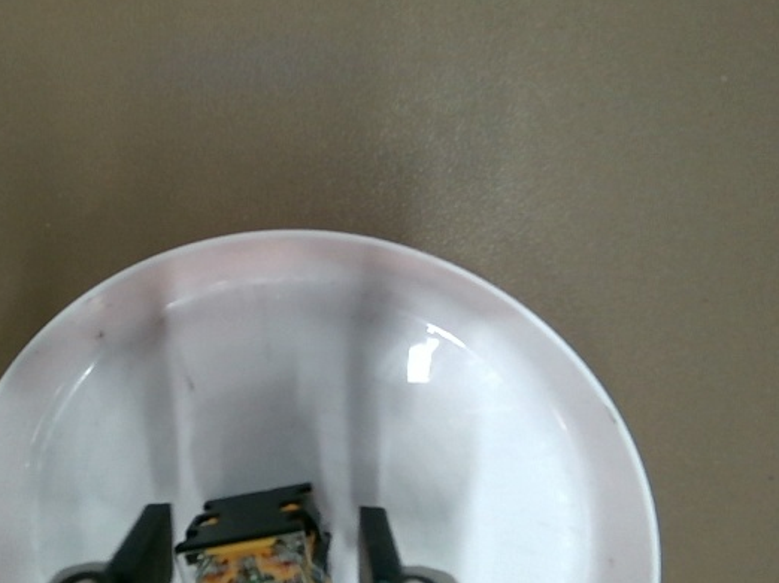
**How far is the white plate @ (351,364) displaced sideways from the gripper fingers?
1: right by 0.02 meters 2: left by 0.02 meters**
1

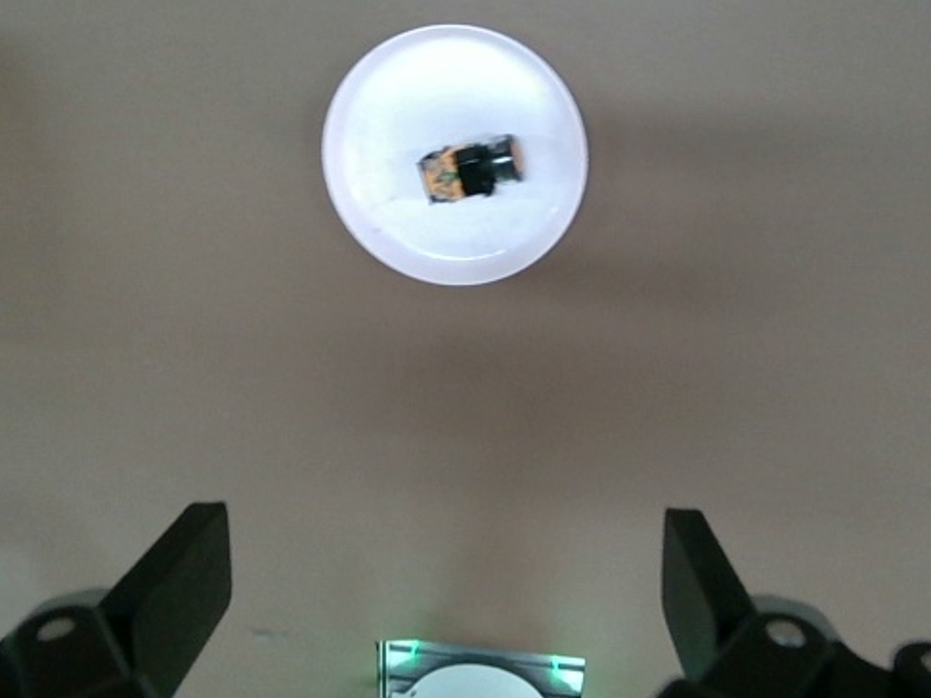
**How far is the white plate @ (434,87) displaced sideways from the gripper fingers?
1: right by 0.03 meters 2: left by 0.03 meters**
2

